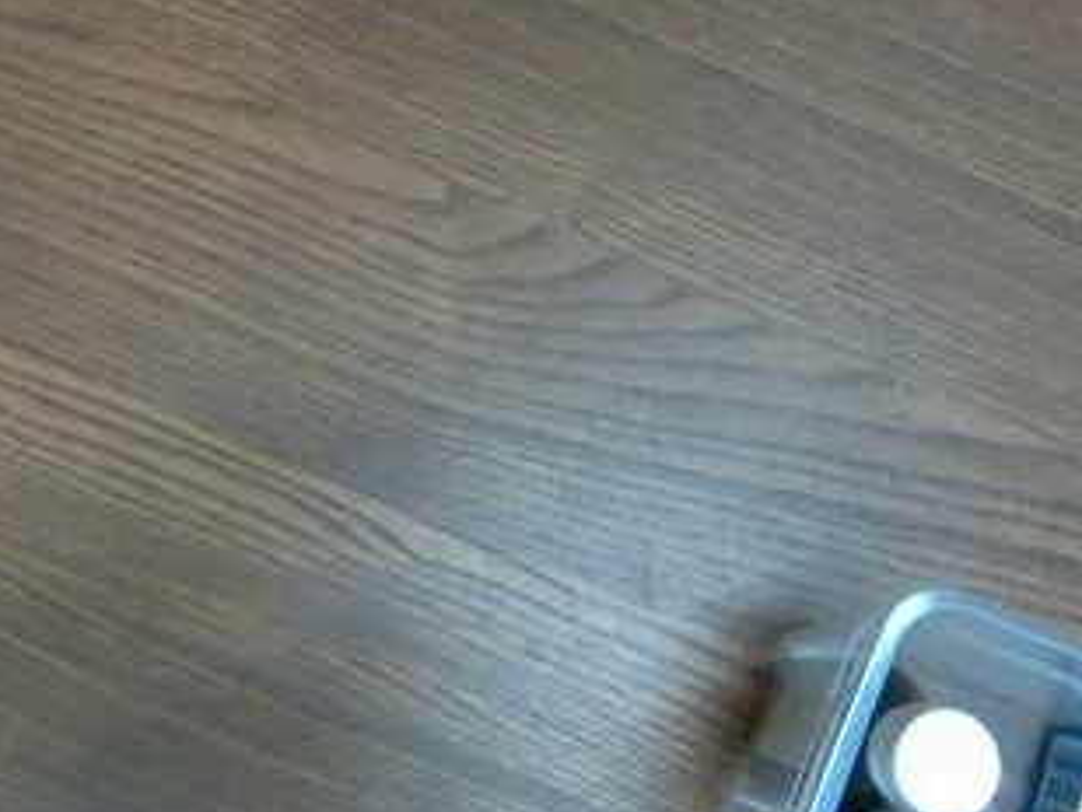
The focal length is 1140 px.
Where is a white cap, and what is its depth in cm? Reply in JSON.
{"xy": [940, 768], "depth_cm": 30.4}
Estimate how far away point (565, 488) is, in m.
0.423
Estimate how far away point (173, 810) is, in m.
0.394
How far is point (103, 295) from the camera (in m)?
0.416
